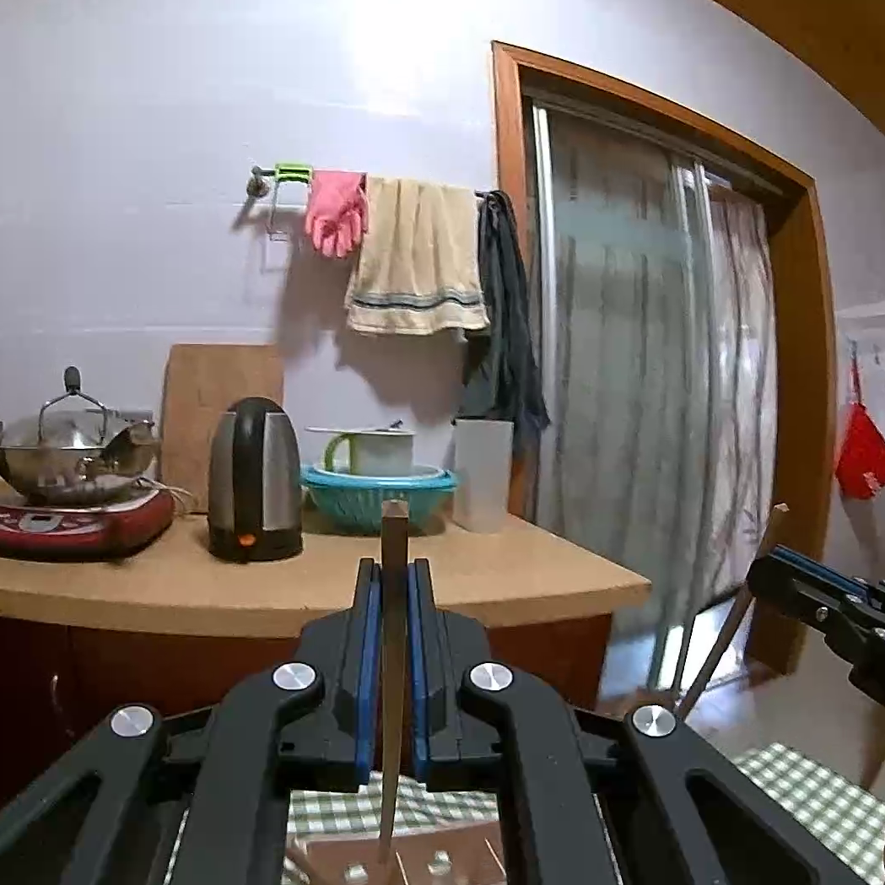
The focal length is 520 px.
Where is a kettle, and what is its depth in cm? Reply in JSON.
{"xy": [256, 488], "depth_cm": 69.7}
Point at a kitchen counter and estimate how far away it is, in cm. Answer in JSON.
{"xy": [226, 579], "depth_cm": 63.1}
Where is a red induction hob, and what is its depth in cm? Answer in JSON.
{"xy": [73, 523], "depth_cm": 63.2}
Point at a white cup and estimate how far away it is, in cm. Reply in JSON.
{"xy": [482, 472], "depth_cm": 96.3}
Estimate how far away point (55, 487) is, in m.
0.67
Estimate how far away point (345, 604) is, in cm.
57.7
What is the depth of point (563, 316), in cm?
151.8
